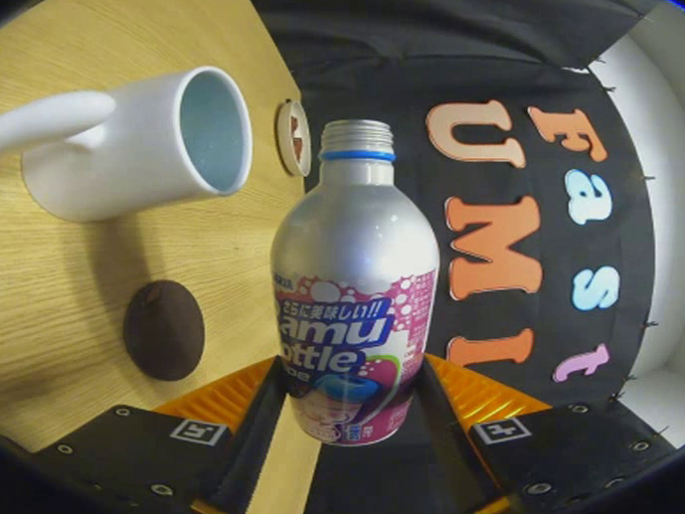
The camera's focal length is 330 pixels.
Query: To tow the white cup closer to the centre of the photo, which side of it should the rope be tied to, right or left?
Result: Right
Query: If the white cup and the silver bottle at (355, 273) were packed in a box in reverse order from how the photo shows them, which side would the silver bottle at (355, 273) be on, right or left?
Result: Left
